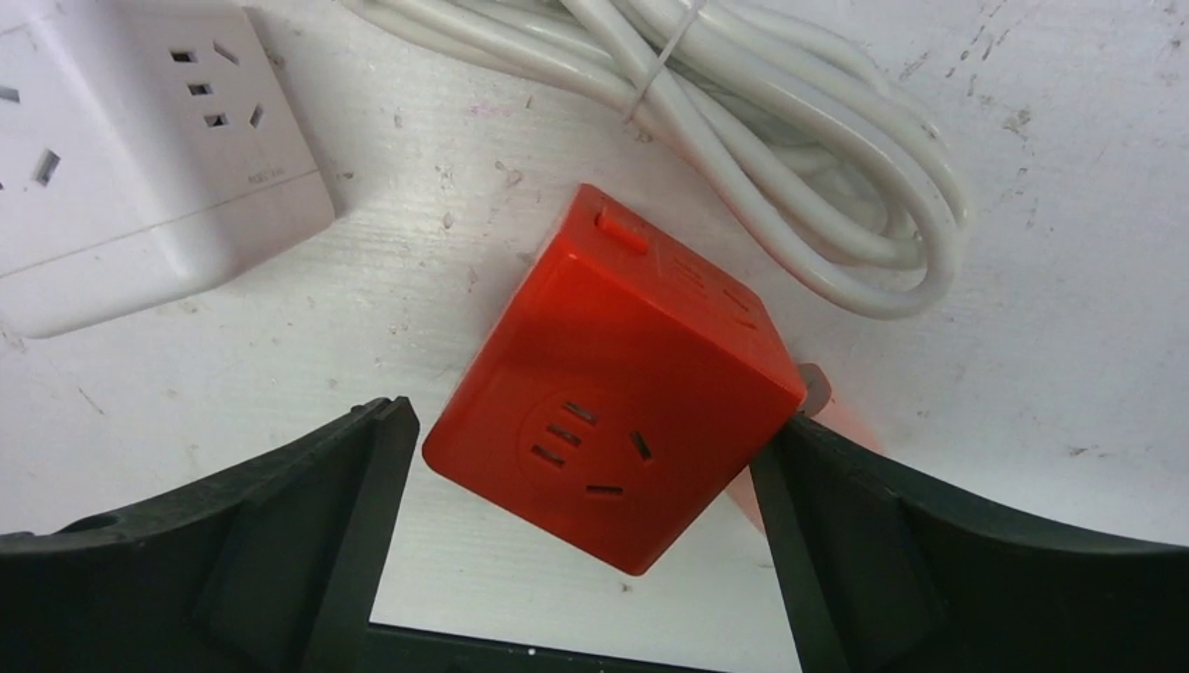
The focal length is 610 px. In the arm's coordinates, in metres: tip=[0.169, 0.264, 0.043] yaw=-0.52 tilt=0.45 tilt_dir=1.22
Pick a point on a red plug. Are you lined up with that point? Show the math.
Red plug: pixel (630, 391)
Where the gripper would land: (577, 410)
Error right in the image ≈ 0.012 m
Error up in the image ≈ 0.019 m
Image right, in the arm's axes = (cos(yaw), sin(yaw)) = (cos(-0.52), sin(-0.52)) = (0.868, -0.497)
Image up, in the arm's axes = (-sin(yaw), cos(yaw)) = (0.497, 0.868)
Move = error right · image right + error up · image up = 0.012 · (0.868, -0.497) + 0.019 · (0.497, 0.868) = (0.020, 0.011) m
Target = tip + move = (0.169, 0.264) + (0.020, 0.011) = (0.189, 0.275) m
Distance to move = √(0.020² + 0.011²) = 0.023 m
Lined up (within 0.02 m)? 0.023 ≥ 0.02, so no
